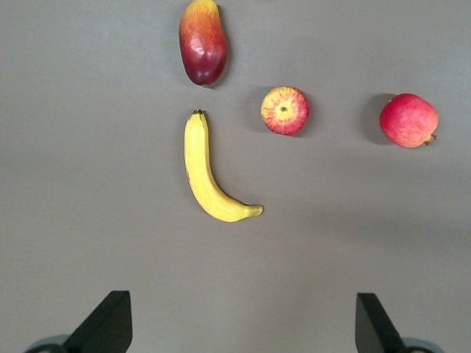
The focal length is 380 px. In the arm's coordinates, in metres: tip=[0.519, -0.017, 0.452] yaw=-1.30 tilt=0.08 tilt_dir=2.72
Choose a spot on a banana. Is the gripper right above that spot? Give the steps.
Banana: at (226, 208)
Spot straight below the gripper: (276, 163)
Error right in the image: about -0.080 m
Error up in the image: about -0.068 m
Image right, in the arm's axes = (cos(yaw), sin(yaw)) = (cos(-1.30), sin(-1.30)) = (0.267, -0.964)
Image up, in the arm's axes = (-sin(yaw), cos(yaw)) = (0.964, 0.267)
Move = error right * image right + error up * image up = -0.080 * (0.267, -0.964) + (-0.068) * (0.964, 0.267) = (-0.087, 0.059) m
Goal = tip + move = (0.519, -0.017) + (-0.087, 0.059) = (0.432, 0.042) m
Length of the move = sqrt((-0.087)^2 + 0.059^2) = 0.105 m
Lined up (within 0.02 m)? 0.105 >= 0.02, so no
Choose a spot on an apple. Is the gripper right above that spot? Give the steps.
Apple: at (285, 109)
Spot straight below the gripper: (276, 163)
Error right in the image: about 0.015 m
Error up in the image: about 0.085 m
Image right, in the arm's axes = (cos(yaw), sin(yaw)) = (cos(-1.30), sin(-1.30)) = (0.267, -0.964)
Image up, in the arm's axes = (-sin(yaw), cos(yaw)) = (0.964, 0.267)
Move = error right * image right + error up * image up = 0.015 * (0.267, -0.964) + 0.085 * (0.964, 0.267) = (0.086, 0.008) m
Goal = tip + move = (0.519, -0.017) + (0.086, 0.008) = (0.605, -0.009) m
Length of the move = sqrt(0.086^2 + 0.008^2) = 0.086 m
Lined up (within 0.02 m)? 0.086 >= 0.02, so no
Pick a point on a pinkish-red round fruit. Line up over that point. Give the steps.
Pinkish-red round fruit: at (409, 119)
Spot straight below the gripper: (276, 163)
Error right in the image: about 0.186 m
Error up in the image: about 0.069 m
Image right, in the arm's axes = (cos(yaw), sin(yaw)) = (cos(-1.30), sin(-1.30)) = (0.267, -0.964)
Image up, in the arm's axes = (-sin(yaw), cos(yaw)) = (0.964, 0.267)
Move = error right * image right + error up * image up = 0.186 * (0.267, -0.964) + 0.069 * (0.964, 0.267) = (0.116, -0.161) m
Goal = tip + move = (0.519, -0.017) + (0.116, -0.161) = (0.635, -0.178) m
Length of the move = sqrt(0.116^2 + (-0.161)^2) = 0.198 m
Already lined up (within 0.02 m)? 0.198 >= 0.02, so no
